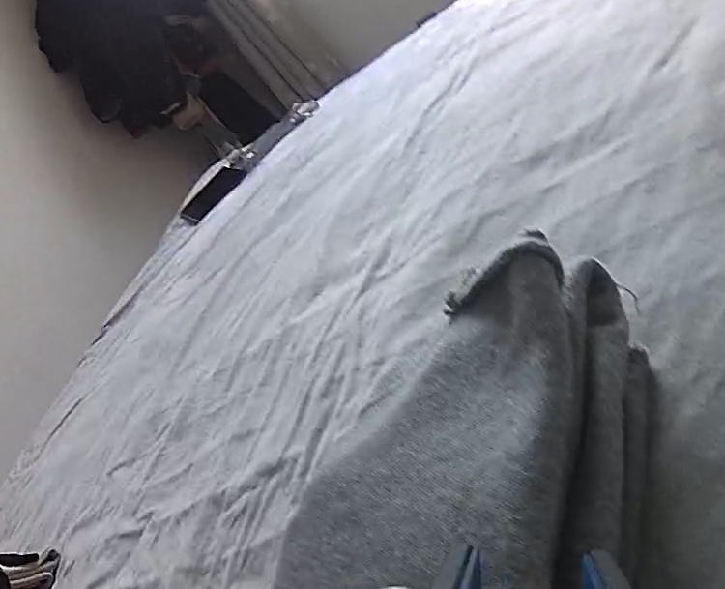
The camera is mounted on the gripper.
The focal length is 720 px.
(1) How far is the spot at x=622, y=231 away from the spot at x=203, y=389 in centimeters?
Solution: 43.8 cm.
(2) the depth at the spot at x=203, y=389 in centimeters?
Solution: 66.7 cm.
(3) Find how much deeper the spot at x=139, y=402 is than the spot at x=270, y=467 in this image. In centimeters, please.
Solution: 37.5 cm.
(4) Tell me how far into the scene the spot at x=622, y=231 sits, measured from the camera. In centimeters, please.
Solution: 35.8 cm.
